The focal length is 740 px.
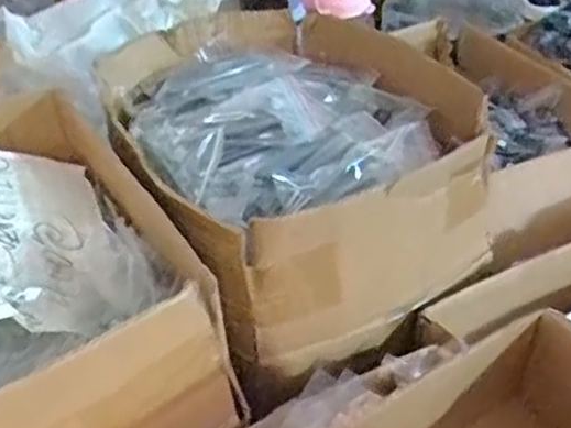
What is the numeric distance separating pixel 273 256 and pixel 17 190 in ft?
0.74

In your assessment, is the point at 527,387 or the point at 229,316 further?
the point at 229,316

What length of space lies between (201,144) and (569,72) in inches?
19.43

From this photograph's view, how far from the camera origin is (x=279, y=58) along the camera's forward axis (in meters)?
0.75

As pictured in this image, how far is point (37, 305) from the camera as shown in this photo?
49.4 cm

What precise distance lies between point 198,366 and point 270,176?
6.89 inches

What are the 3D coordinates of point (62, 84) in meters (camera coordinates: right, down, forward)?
(-0.270, -0.157, 0.917)

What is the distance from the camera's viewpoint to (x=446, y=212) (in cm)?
56.1

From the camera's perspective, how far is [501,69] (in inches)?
39.06

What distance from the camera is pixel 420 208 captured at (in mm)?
540

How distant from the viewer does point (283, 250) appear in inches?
19.34

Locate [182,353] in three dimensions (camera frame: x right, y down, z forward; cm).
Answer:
(-6.2, 8.3, 44.4)

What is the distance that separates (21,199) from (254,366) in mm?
220

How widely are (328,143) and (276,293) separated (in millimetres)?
168

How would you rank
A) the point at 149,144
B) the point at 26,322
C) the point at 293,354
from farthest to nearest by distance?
the point at 149,144
the point at 293,354
the point at 26,322

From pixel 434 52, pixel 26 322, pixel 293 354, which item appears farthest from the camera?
pixel 434 52

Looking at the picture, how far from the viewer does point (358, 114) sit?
67.2 cm

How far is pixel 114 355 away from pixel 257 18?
47.3 cm

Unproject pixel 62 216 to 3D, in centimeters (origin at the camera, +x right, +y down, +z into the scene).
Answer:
(-17.1, 0.2, 57.7)

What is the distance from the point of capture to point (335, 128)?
25.39 inches

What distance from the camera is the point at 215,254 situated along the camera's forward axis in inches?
19.61

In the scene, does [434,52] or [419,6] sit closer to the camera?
[434,52]

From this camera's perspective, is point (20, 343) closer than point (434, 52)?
Yes
